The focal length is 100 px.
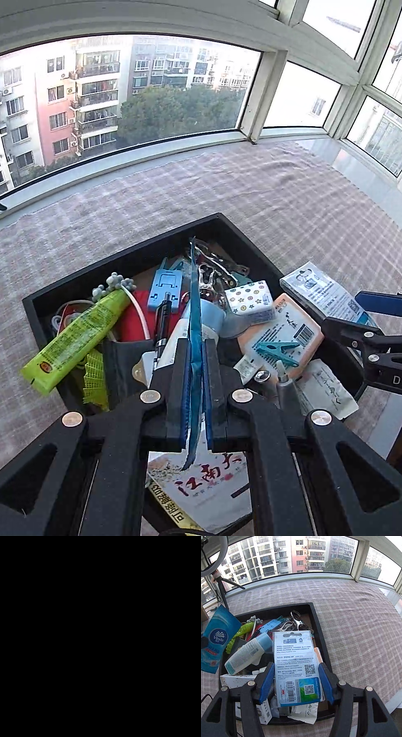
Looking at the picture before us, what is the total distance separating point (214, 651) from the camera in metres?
0.117

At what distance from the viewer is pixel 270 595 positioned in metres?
0.421

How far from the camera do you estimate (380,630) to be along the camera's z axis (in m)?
0.336

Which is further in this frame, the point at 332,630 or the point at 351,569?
the point at 351,569

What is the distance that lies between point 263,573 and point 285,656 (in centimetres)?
52.9

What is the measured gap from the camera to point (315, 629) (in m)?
0.288

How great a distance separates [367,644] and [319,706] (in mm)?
270

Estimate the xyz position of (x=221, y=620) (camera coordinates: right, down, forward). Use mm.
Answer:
(-129, -27, 118)

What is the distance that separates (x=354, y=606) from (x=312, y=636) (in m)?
0.266

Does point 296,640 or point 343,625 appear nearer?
point 296,640

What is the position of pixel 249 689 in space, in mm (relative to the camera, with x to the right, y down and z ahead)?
(-42, 44, 63)

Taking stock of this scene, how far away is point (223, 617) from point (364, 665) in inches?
15.24

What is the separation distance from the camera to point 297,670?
0.115 metres

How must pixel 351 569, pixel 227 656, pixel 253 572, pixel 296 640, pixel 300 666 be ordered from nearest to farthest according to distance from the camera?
pixel 300 666, pixel 296 640, pixel 227 656, pixel 253 572, pixel 351 569

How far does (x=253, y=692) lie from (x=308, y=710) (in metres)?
0.171

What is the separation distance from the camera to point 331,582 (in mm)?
485

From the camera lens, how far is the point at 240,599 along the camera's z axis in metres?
0.421

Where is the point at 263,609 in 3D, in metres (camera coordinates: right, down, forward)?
(-0.128, -0.092, 0.311)

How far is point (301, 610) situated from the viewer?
1.110ft

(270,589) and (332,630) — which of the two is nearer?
(332,630)

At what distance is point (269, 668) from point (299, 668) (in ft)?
0.118

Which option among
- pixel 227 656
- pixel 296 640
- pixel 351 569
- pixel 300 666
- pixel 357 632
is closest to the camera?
pixel 300 666

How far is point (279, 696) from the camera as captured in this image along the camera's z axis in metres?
0.097
